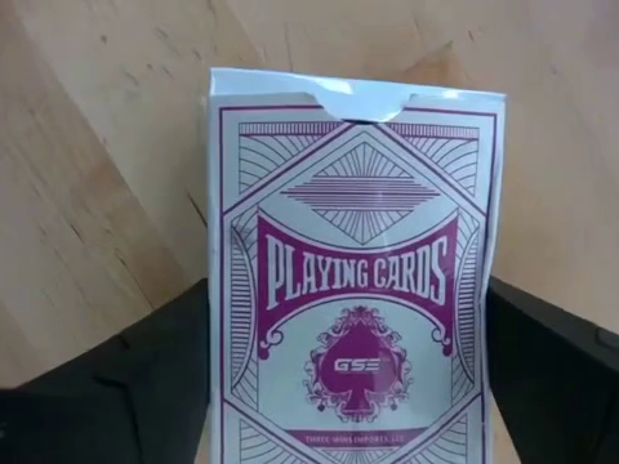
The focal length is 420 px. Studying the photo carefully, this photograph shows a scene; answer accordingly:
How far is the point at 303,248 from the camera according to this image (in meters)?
0.08

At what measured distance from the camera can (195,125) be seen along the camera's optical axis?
101mm

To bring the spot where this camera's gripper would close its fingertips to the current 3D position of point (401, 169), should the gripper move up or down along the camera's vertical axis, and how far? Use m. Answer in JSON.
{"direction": "up", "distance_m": 0.030}

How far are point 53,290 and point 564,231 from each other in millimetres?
129

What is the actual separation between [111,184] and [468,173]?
81mm

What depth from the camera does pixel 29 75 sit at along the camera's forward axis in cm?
9.7

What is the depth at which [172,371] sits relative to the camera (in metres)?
0.07

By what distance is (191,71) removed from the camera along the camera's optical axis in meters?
0.10

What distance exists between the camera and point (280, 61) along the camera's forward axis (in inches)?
3.96

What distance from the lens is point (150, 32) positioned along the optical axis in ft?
0.32

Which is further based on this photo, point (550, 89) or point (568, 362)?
point (550, 89)

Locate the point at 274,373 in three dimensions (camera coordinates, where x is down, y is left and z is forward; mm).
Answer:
(28, 7, 85)

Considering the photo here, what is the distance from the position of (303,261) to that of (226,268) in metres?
0.01

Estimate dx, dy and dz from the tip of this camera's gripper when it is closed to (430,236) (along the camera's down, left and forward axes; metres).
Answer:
(-0.017, -0.013, -0.025)

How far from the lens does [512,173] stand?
0.11 m

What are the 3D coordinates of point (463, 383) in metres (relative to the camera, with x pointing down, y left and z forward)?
(0.032, -0.032, 0.088)

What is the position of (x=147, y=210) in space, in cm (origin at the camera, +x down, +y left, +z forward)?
(-0.5, 3.9, 10.2)

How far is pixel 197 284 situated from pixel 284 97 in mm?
47

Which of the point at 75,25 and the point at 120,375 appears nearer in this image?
the point at 120,375

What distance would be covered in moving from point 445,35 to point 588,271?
72mm

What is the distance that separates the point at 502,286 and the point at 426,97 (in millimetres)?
46

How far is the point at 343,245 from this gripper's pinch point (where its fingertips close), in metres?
0.03

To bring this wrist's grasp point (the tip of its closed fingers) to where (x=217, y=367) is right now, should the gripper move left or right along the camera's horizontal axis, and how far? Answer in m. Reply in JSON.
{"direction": "left", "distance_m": 0.030}

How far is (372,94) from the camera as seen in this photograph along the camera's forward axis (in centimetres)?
8.2
